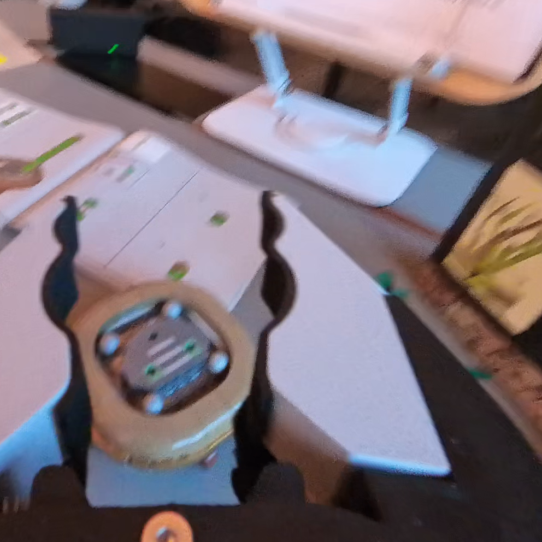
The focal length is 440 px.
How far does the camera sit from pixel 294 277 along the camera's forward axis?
0.101 m

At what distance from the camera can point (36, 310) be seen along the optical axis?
0.263 feet

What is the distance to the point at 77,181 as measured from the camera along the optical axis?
355mm

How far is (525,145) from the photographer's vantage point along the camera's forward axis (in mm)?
287

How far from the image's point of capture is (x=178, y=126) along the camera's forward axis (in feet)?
1.571

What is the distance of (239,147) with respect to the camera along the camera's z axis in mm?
476

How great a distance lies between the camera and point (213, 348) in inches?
9.26

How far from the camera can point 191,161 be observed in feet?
1.392

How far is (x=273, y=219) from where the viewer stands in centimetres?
12.3
